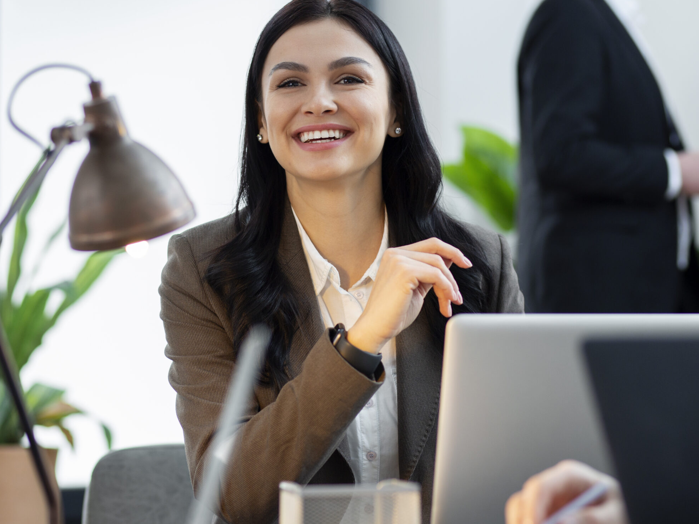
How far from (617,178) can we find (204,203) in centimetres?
188

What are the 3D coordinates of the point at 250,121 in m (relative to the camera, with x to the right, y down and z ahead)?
(-0.18, -0.25, 1.67)

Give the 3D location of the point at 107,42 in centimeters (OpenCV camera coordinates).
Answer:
(-90, -81, 349)

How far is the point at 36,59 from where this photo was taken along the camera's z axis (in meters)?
3.34

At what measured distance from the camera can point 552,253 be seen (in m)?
2.30

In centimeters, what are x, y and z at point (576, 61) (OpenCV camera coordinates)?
(55, -48, 223)

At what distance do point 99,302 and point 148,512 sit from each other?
2.03m

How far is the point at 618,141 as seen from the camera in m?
2.31

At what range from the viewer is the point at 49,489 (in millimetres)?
735

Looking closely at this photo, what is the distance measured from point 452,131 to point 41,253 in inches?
70.1

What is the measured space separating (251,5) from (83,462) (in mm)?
1914

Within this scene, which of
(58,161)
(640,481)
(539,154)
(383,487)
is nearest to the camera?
(640,481)

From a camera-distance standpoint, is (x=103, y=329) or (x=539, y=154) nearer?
(x=539, y=154)

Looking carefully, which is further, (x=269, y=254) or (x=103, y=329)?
(x=103, y=329)

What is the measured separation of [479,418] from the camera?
88cm

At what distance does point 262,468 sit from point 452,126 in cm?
288

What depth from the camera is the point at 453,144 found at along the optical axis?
3.98 m

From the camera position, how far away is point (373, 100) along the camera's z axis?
1599 millimetres

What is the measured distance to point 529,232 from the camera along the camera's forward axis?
2398 mm

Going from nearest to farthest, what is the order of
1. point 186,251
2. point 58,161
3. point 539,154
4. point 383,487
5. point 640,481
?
point 640,481 → point 383,487 → point 186,251 → point 539,154 → point 58,161

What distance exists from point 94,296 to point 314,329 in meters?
2.11

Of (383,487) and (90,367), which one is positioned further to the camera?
(90,367)

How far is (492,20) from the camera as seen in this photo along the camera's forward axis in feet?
13.0
